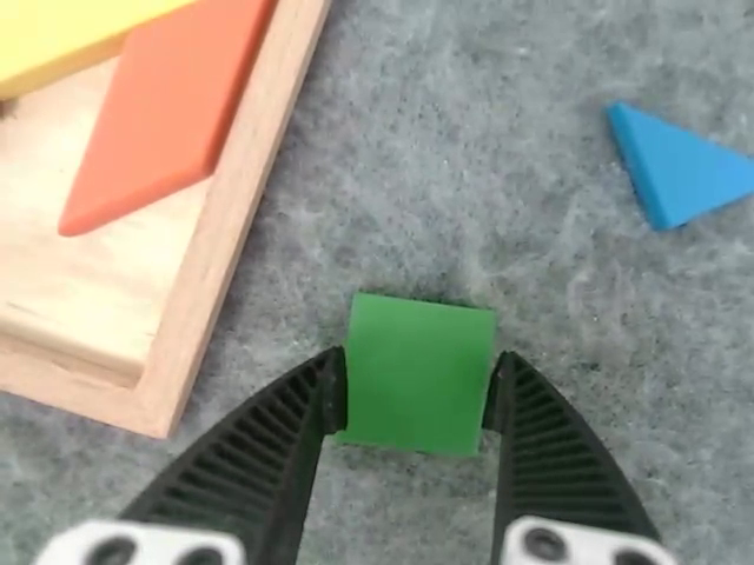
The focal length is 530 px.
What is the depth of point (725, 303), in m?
0.146
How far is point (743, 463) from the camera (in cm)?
14.7
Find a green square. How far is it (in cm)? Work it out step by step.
Pixel: (417, 354)
Edges: (411, 450), (430, 303)
Span in the image = √((430 − 411)² + (450 − 303)²) = 148 px
Physical span ≈ 3.6 cm
Distance = focal length × physical span ÷ span in the image = 530 × 3.6 ÷ 148 = 12.9 cm
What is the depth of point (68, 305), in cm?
13.3
